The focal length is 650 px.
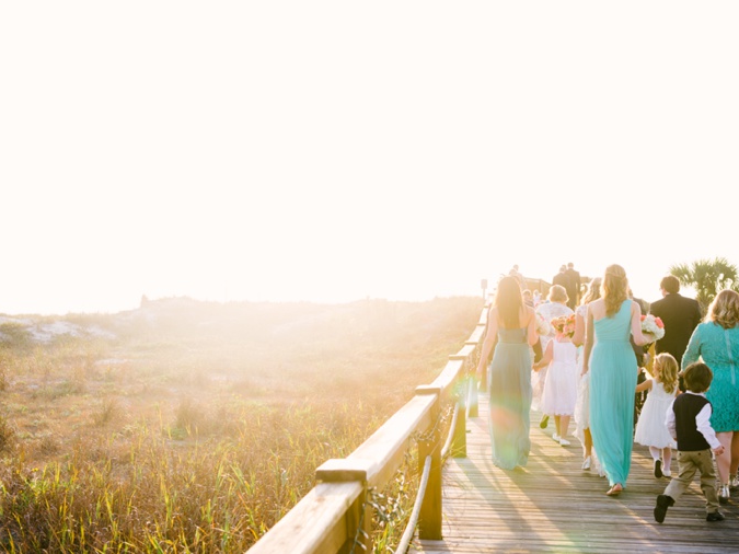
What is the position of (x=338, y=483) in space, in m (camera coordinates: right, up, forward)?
(-0.13, -0.87, 2.73)

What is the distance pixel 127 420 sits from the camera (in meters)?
15.5

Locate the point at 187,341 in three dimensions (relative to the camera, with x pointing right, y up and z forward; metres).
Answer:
(-10.10, -3.57, 36.19)

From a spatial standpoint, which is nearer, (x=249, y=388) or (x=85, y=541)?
(x=85, y=541)

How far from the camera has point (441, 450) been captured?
558cm

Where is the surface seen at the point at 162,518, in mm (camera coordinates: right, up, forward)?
(-2244, -2621, 7064)

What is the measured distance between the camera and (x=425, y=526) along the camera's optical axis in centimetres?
508

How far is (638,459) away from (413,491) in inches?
128

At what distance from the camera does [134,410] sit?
1699 centimetres

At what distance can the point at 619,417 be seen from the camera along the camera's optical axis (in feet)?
21.3

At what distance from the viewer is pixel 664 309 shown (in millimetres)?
8590

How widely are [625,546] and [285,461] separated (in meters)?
5.89

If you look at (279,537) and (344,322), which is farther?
(344,322)

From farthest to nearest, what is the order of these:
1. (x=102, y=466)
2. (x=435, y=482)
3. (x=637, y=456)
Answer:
(x=102, y=466) → (x=637, y=456) → (x=435, y=482)

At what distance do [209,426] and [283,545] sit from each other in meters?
13.4

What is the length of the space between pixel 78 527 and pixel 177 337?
31.8 m

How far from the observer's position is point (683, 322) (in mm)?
8507

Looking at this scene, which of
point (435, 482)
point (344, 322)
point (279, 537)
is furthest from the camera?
point (344, 322)

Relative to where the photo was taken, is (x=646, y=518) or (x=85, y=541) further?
(x=85, y=541)

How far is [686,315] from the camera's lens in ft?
27.9

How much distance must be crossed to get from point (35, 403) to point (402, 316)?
82.7 feet

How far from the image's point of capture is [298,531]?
2099 mm

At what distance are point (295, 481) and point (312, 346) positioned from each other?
25.1 metres
